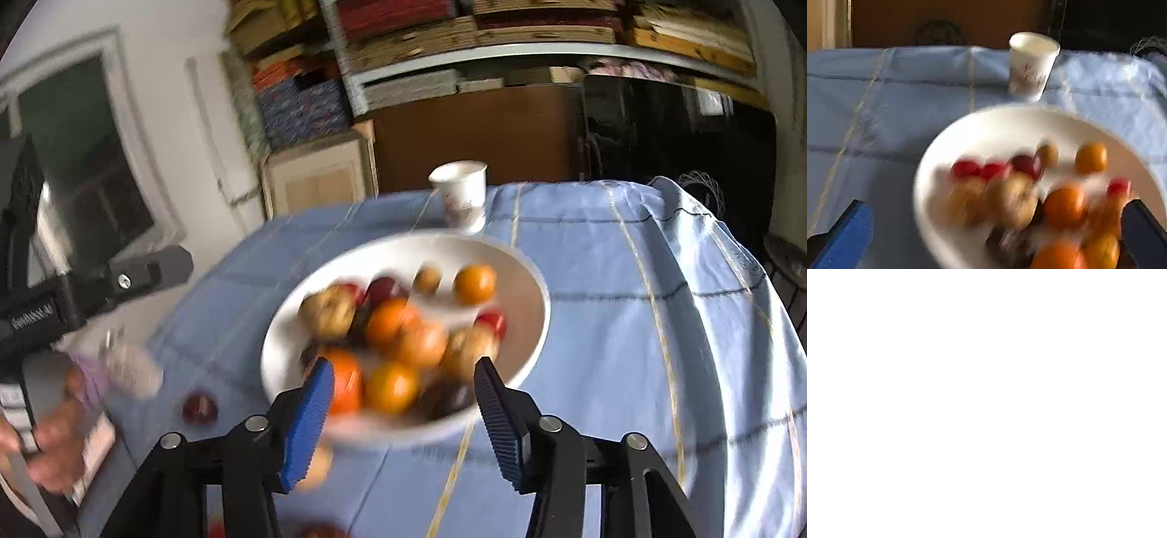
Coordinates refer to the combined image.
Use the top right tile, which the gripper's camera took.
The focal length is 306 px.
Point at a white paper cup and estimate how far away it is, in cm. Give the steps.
Location: (1033, 66)
Endpoints: (1009, 57), (1050, 74)
Apparent size = sqrt((1050 - 1009)**2 + (74 - 57)**2) = 44 px
Actual size ~ 6.3 cm
Depth = focal length * actual size / apparent size = 306 * 6.3 / 44 = 43.8 cm
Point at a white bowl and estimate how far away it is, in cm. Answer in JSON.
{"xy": [995, 130], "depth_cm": 36.2}
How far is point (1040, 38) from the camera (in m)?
0.451
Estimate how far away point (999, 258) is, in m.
0.227
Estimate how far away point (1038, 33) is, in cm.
128.4
